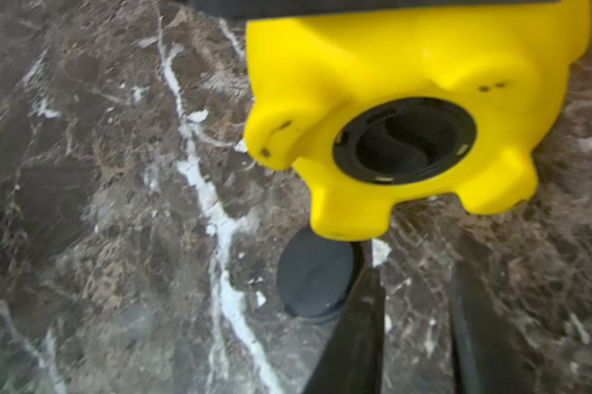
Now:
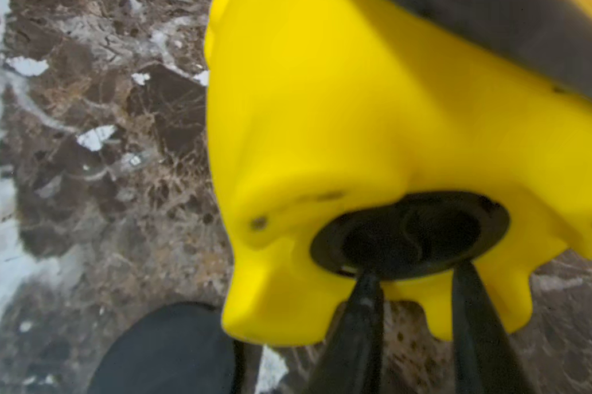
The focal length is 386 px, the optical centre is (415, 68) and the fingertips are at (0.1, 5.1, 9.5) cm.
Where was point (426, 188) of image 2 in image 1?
[369, 105]
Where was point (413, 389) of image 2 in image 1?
[484, 244]
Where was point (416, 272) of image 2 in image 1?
[433, 170]
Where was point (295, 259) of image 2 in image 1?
[336, 178]
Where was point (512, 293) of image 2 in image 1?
[506, 165]
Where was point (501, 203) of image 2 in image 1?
[438, 98]
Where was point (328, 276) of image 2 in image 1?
[371, 186]
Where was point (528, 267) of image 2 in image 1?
[512, 141]
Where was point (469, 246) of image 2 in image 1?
[456, 139]
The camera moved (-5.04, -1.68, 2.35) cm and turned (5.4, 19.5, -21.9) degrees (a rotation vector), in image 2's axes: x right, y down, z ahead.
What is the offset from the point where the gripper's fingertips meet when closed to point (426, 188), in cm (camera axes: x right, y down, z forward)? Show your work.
In image 1: (369, 105)
Lens distortion: small
Corrected for the turn = (369, 105) rotated by (-5.4, -19.5, 21.9) degrees = (206, 98)
Disparity in x = 206 - 426 = -220 px
Pixels from centre = 206 - 415 = -209 px
Depth = (focal length * move right - pixels from centre * move ahead) / disparity = (386 * (-5.04) - (-209) * 2.35) / (-220) = (-1945.44 - (-491.15)) / (-220) = -1454.29 / (-220) = 6.6 cm
Right of the camera: about 0.2 cm
Down from the camera: about 1.9 cm
From the fingertips = (right, down, depth) - fingertips = (0.2, 1.9, 6.6) - (0.1, 5.1, 9.5) = (0.1, -3.2, -2.9) cm
If I closed now, would that point be between the fingertips? no
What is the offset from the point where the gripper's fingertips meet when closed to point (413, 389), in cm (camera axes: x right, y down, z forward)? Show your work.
In image 1: (484, 244)
Lens distortion: small
Corrected for the turn = (484, 244) rotated by (-5.4, -19.5, 21.9) degrees = (270, 284)
Disparity in x = 270 - 413 = -143 px
Pixels from centre = 270 - 415 = -145 px
Depth = (focal length * move right - pixels from centre * move ahead) / disparity = (386 * (-5.04) - (-145) * 2.35) / (-143) = (-1945.44 - (-340.75)) / (-143) = -1604.69 / (-143) = 11.2 cm
Right of the camera: about 0.0 cm
Down from the camera: about 8.7 cm
From the fingertips = (right, down, depth) - fingertips = (0.0, 8.7, 11.2) - (0.1, 5.1, 9.5) = (-0.1, 3.6, 1.7) cm
If I closed now, would that point be between the fingertips? no
